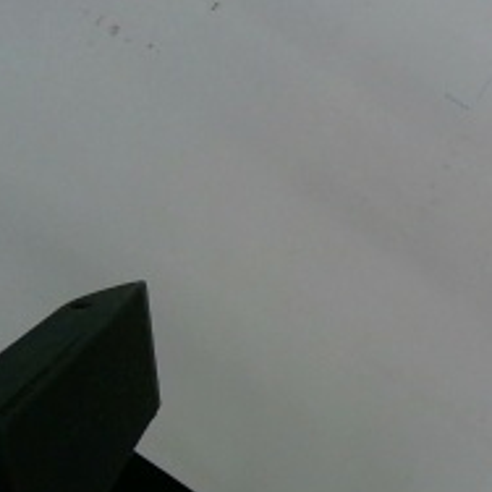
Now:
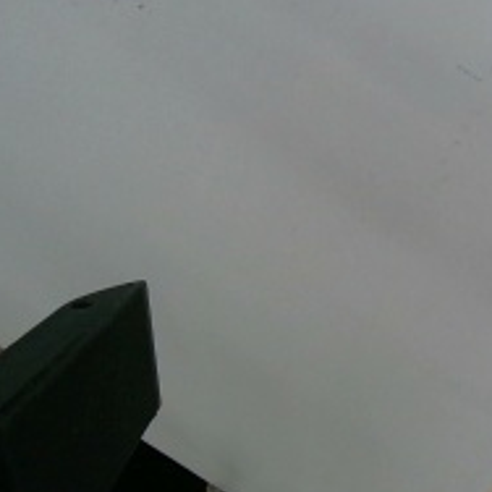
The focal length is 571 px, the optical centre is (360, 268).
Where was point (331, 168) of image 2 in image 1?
[325, 192]
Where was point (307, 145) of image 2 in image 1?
[303, 170]
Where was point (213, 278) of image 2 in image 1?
[212, 297]
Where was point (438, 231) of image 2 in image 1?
[429, 251]
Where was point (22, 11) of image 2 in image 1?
[43, 52]
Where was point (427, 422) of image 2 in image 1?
[420, 440]
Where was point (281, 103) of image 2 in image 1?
[278, 131]
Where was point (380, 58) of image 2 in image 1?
[372, 89]
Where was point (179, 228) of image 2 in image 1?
[181, 250]
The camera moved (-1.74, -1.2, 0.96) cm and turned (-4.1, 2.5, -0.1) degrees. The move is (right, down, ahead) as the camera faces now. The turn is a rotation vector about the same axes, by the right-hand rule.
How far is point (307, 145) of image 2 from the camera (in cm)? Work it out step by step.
Same point in image 1: (303, 170)
Lens distortion: small
Corrected for the turn = (303, 170) rotated by (4.1, -2.5, 0.1) degrees = (277, 127)
Parallax in x = 277 − 307 = -30 px
Pixels from centre = 277 − 360 = -83 px
Depth = (focal length × move right − pixels from centre × move ahead) / parallax = (571 × (-1.74) − (-83) × 0.96) / (-30) = (-993.54 − (-79.68)) / (-30) = -913.86 / (-30) = 30.5 cm
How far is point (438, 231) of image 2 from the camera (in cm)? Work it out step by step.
Same point in image 1: (429, 251)
Lens distortion: small
Corrected for the turn = (429, 251) rotated by (4.1, -2.5, 0.1) degrees = (404, 210)
Parallax in x = 404 − 438 = -34 px
Pixels from centre = 404 − 360 = 44 px
Depth = (focal length × move right − pixels from centre × move ahead) / parallax = (571 × (-1.74) − 44 × 0.96) / (-34) = (-993.54 − 42.24) / (-34) = -1035.78 / (-34) = 30.5 cm
